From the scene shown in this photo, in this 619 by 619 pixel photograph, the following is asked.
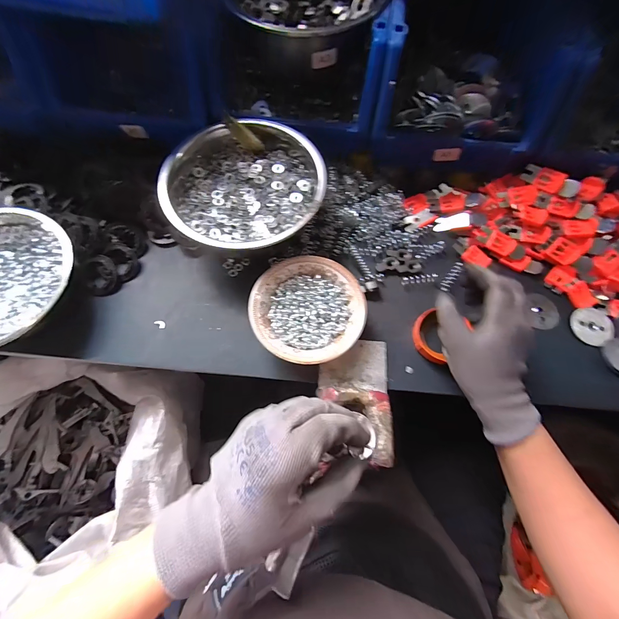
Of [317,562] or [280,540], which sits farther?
[317,562]

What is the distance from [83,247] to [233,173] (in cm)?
19.9

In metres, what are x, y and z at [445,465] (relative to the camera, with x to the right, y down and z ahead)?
(0.208, 0.238, 0.471)

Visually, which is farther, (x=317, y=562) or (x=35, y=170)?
(x=35, y=170)

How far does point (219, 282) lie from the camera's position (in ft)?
1.294

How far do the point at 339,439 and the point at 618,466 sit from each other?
22.98 inches

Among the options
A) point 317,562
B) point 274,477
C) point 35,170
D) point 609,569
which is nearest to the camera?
point 274,477

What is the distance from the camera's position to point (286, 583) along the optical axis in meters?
0.230

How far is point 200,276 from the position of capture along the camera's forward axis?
39.5 cm

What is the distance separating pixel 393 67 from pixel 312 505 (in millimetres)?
426

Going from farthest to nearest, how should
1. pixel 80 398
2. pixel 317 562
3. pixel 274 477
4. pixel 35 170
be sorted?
pixel 80 398 > pixel 35 170 > pixel 317 562 > pixel 274 477

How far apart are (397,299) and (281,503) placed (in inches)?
10.73

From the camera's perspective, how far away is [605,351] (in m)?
0.360

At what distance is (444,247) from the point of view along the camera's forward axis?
39.8 cm

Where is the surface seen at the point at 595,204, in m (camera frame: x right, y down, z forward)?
(0.350, -0.129, 0.377)

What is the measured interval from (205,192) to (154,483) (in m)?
0.368

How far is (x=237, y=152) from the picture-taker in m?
0.401

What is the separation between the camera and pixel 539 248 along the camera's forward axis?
0.398m

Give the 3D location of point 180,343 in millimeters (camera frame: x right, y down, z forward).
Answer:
(-152, 40, 362)

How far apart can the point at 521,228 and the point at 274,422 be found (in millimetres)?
397

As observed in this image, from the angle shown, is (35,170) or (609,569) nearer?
(609,569)

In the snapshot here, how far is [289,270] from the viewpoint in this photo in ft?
1.168

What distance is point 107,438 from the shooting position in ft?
2.022
